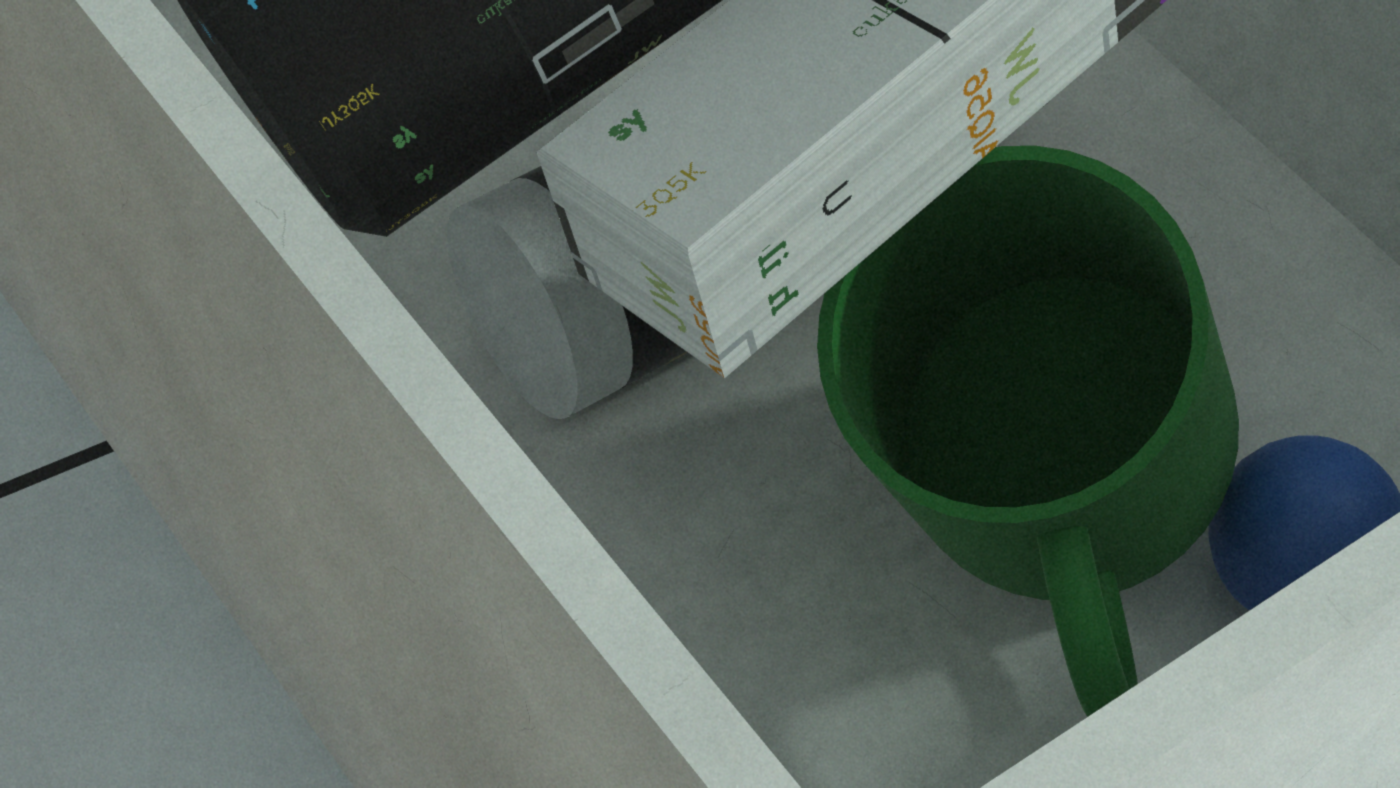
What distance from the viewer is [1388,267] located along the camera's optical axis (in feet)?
2.083

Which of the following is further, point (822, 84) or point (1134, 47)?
point (1134, 47)

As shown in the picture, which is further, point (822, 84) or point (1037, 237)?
point (1037, 237)

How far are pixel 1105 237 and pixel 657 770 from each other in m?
0.213

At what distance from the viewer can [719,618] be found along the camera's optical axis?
1.847 feet

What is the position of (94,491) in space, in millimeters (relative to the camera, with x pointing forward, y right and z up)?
(579, -138, -22)

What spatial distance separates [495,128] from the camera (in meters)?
0.485

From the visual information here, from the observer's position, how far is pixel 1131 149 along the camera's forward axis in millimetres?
656

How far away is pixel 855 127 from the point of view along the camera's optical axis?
46.6 centimetres

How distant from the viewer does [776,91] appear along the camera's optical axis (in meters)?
0.472

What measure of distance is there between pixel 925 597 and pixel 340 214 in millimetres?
166

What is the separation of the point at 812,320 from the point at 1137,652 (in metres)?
0.115

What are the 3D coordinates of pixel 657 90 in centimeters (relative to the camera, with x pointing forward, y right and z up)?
(47.8, -0.8, 5.7)

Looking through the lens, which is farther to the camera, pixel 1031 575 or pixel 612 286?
pixel 1031 575

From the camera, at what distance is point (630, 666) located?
36.0 centimetres

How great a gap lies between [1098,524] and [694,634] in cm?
10.6

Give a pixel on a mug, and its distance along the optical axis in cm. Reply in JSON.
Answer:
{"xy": [1040, 389], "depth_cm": 56.7}

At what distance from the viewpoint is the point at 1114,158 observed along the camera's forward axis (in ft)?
2.143
